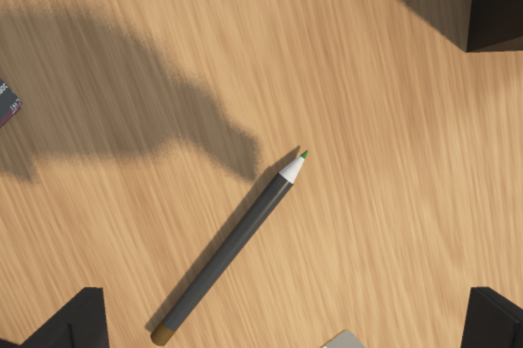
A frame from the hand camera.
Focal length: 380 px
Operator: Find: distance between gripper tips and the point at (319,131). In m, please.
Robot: 0.107 m.
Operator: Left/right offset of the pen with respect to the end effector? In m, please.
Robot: Left by 0.021 m.
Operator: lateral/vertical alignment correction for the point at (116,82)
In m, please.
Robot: Left by 0.071 m, up by 0.069 m.
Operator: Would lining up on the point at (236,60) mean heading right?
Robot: No.
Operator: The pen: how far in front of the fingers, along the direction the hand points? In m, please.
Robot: 0.083 m.
